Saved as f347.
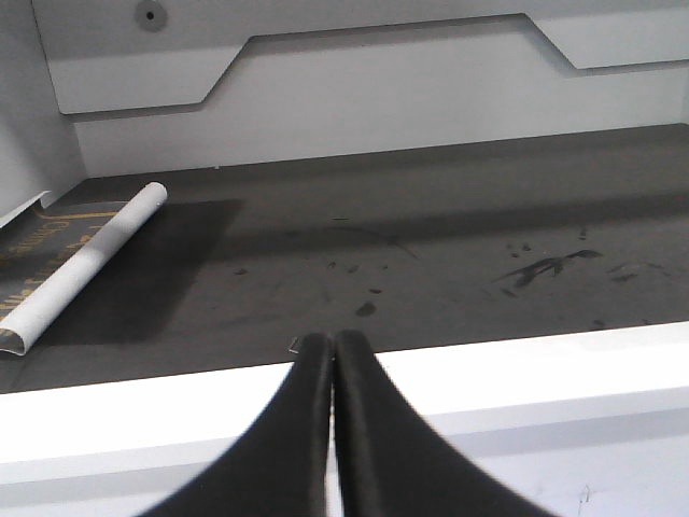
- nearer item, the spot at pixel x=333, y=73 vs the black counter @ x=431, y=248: The black counter @ x=431, y=248.
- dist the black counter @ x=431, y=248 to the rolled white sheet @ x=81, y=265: 38.2 cm.
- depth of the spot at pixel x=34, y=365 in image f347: 44.4 cm.
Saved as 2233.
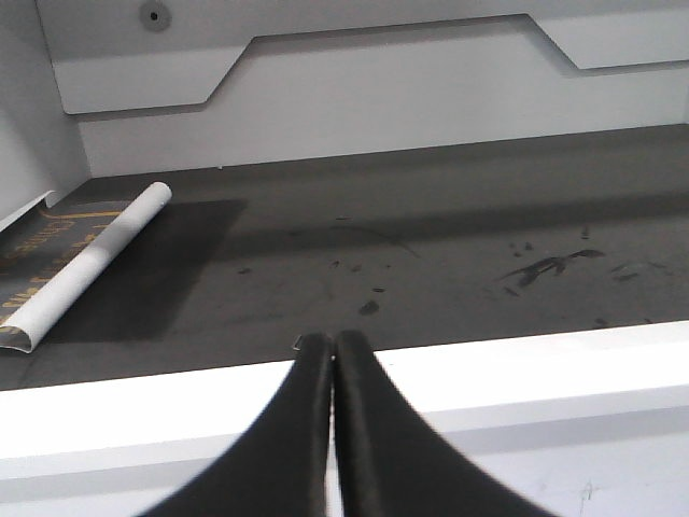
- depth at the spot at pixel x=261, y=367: 38.5 cm.
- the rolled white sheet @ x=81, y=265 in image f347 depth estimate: 55.8 cm.
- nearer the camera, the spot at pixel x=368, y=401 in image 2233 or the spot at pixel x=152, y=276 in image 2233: The spot at pixel x=368, y=401 in image 2233.
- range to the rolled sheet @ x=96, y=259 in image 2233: 58.0 cm.
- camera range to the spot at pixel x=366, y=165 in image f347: 97.5 cm.
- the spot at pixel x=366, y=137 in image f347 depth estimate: 105.8 cm.
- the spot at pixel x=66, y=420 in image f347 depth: 35.5 cm.
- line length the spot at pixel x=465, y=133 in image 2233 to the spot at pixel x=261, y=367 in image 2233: 81.4 cm.
